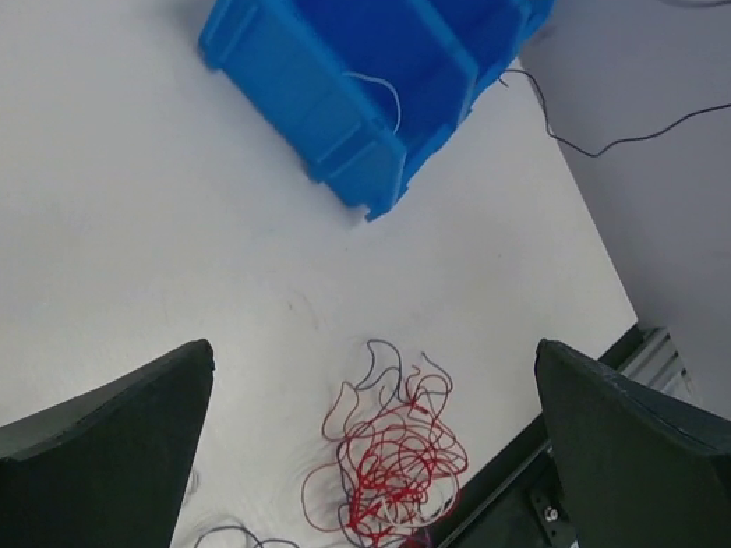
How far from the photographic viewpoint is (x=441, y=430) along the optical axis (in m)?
0.532

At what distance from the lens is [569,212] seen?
2.467 ft

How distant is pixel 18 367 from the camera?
358 millimetres

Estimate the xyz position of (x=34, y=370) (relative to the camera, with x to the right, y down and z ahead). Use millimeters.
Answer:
(-219, 64, 362)

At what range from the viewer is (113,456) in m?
0.095

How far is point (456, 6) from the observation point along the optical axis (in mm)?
638

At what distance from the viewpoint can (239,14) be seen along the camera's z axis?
1.432ft

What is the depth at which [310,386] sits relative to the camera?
468 mm

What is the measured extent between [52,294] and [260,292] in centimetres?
15.4

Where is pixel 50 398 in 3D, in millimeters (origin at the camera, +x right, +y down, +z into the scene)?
(-209, 82, 363)

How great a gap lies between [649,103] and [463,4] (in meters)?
0.297

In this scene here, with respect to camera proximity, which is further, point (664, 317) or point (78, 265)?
point (664, 317)

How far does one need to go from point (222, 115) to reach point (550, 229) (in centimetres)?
44.1

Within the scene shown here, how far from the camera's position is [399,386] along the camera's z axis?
516 mm

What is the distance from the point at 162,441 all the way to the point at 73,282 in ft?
1.050

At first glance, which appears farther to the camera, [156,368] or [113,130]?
[113,130]

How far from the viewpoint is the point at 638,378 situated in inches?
29.12

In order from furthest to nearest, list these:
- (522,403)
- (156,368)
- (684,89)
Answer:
(684,89), (522,403), (156,368)

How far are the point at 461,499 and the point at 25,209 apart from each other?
44.7 cm

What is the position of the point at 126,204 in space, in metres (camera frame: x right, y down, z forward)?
(-0.183, -0.053, 0.424)

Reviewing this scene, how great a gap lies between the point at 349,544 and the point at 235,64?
0.422 metres

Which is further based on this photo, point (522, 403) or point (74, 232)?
point (522, 403)

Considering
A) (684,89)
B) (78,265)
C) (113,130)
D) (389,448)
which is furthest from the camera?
(684,89)
